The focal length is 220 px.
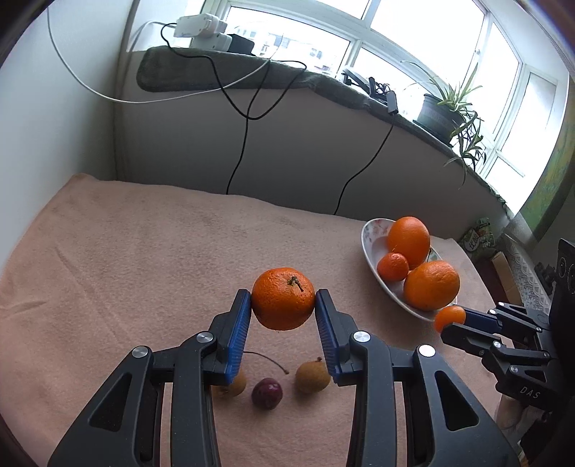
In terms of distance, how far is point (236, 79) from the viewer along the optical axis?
0.29 m

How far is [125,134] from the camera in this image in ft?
1.04

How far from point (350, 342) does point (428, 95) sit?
2.290ft

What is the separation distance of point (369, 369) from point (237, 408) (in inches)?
4.55

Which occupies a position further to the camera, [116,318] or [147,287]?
[147,287]

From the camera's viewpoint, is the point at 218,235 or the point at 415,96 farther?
the point at 415,96

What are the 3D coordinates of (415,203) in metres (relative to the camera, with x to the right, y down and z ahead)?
(0.379, -0.098, 0.543)

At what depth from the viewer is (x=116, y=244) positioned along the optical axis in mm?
180

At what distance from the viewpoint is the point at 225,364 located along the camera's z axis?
0.07 m

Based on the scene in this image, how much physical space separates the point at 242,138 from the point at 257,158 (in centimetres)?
5.1

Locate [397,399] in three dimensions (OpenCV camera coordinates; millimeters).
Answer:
(109, 153, 146)

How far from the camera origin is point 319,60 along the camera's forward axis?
0.87m

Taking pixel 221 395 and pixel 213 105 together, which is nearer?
pixel 221 395

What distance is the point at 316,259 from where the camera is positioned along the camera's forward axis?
257mm

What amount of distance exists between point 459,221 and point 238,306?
2.920 feet

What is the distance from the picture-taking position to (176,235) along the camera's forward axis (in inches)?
8.52

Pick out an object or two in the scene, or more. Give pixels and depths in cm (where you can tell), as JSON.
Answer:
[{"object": "pink cloth", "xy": [151, 259], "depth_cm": 18.5}, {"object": "potted plant", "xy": [449, 104], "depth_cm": 37.7}, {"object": "white power adapter", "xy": [201, 30]}, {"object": "mandarin", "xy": [283, 298], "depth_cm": 10.9}]

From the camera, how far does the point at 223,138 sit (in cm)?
36.1
